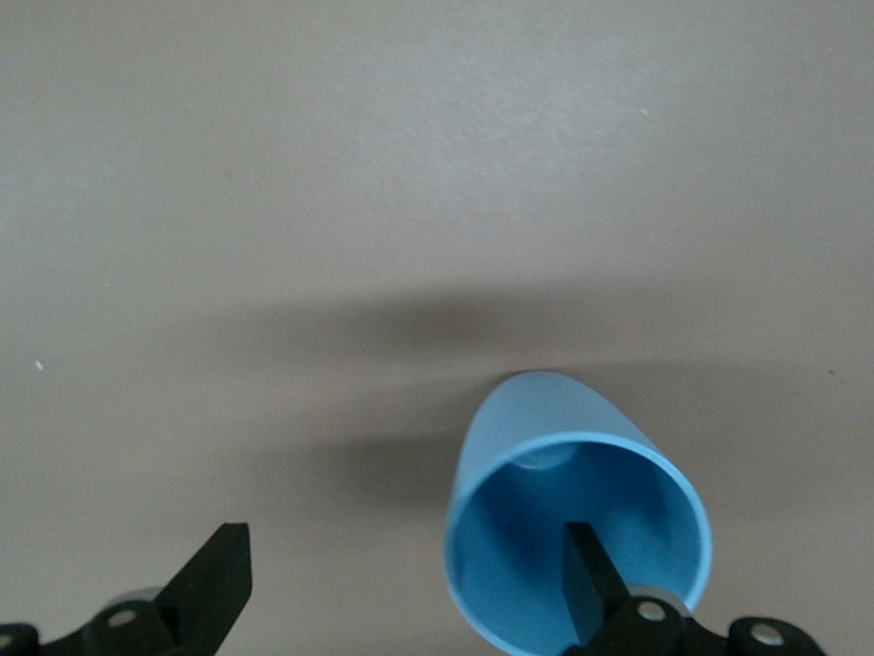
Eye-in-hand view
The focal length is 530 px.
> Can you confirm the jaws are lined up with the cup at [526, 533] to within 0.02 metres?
No.
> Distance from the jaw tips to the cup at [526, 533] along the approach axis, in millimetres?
49 millimetres.
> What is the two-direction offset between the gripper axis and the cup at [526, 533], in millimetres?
Right 45 millimetres, then down 23 millimetres.
